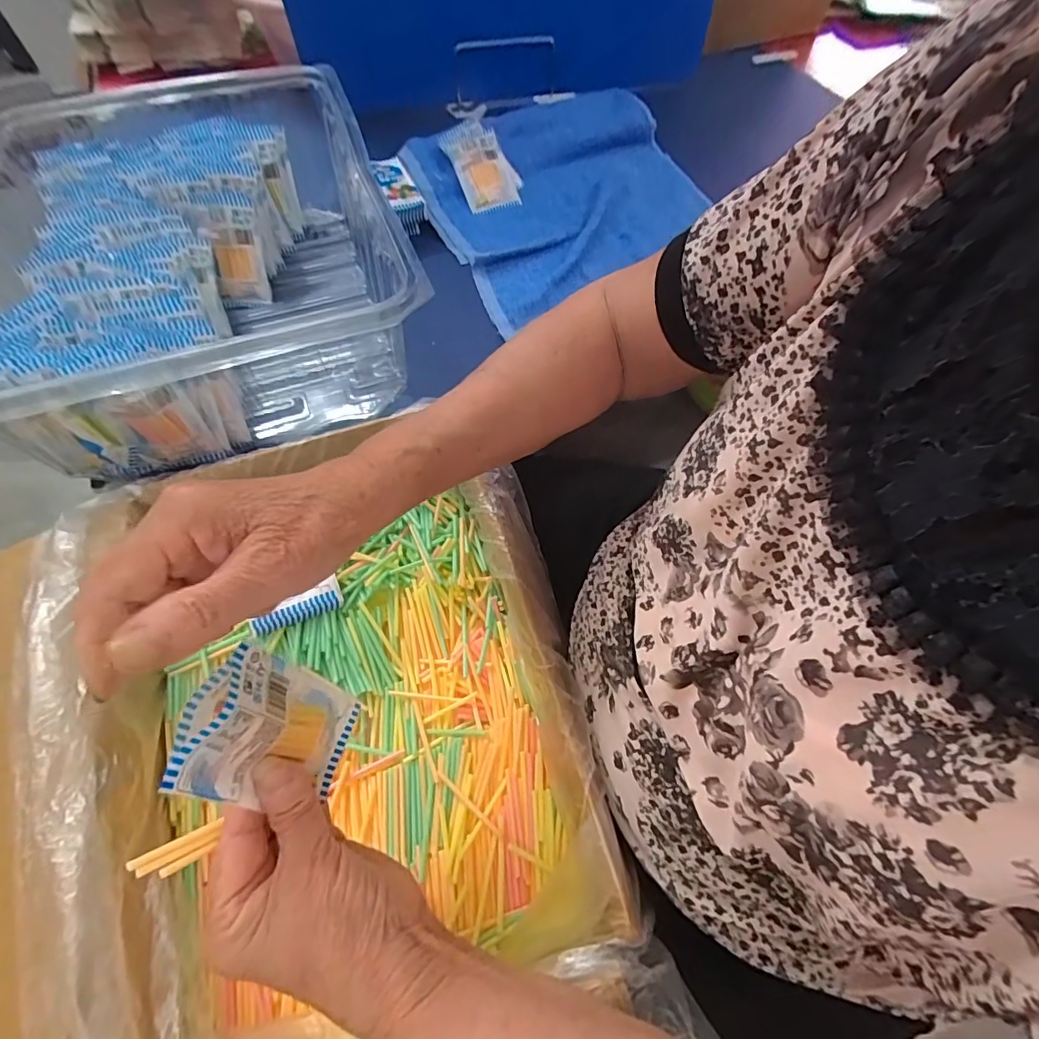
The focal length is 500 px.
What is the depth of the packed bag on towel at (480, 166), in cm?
65.0
